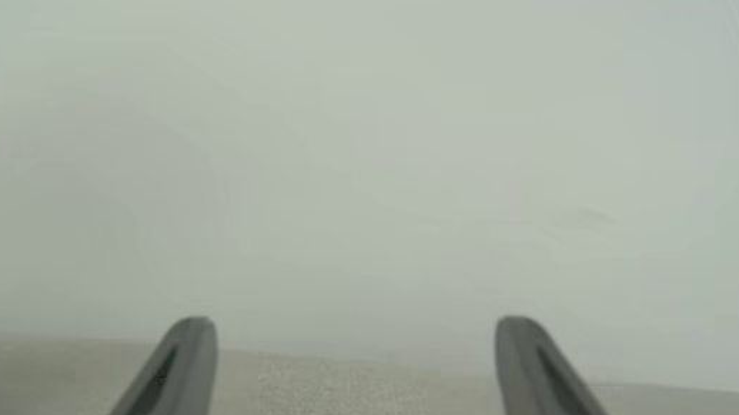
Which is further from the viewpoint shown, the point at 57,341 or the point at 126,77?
the point at 126,77

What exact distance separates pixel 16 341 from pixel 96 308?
0.207m

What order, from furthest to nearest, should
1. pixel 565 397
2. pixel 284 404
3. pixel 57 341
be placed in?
pixel 57 341, pixel 284 404, pixel 565 397

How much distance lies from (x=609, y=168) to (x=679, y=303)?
5.48 inches

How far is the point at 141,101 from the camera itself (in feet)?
1.926

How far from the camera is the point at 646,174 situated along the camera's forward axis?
0.583 metres

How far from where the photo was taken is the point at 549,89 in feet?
1.869

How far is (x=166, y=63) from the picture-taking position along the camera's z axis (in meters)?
0.578

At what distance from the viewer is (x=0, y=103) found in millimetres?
593

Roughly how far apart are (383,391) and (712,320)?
1.166 ft

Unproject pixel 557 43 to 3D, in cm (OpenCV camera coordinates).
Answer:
(14.4, -12.5, 56.1)

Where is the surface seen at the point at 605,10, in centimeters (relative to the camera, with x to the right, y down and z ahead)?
(17.8, -14.7, 55.4)

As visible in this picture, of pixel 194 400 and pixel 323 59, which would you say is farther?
pixel 323 59

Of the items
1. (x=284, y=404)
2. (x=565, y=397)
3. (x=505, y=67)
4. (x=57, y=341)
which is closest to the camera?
(x=565, y=397)

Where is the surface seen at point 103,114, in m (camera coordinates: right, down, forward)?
(-0.225, -0.078, 0.592)

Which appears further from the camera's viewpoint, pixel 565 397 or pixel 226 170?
pixel 226 170

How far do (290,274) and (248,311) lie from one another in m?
0.055

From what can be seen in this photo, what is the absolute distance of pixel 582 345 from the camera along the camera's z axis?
62.2cm

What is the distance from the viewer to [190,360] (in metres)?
0.096

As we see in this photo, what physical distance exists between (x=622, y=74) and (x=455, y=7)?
0.140 m

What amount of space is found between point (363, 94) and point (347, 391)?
0.262m

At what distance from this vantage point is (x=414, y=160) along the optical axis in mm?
589

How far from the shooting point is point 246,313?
0.632 meters
